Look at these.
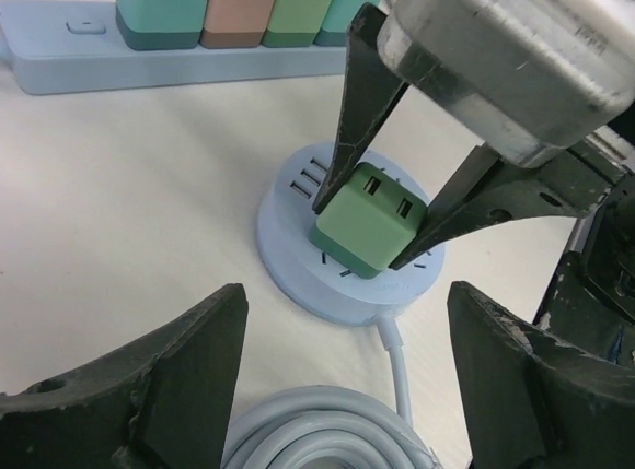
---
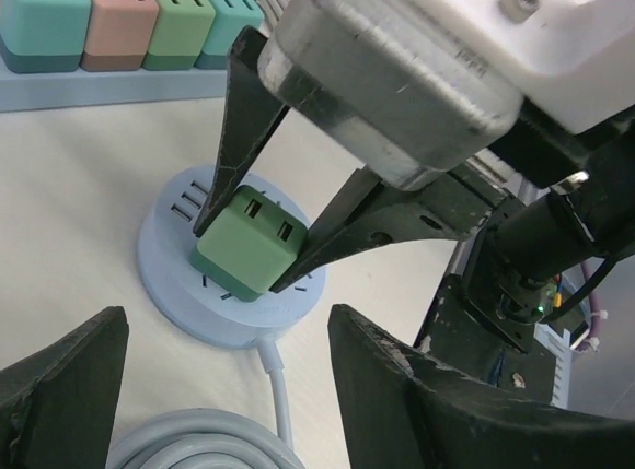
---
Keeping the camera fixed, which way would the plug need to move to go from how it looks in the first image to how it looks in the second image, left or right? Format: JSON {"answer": "left"}
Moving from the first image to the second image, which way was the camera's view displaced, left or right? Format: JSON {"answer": "right"}
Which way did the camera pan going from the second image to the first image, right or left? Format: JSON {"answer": "left"}
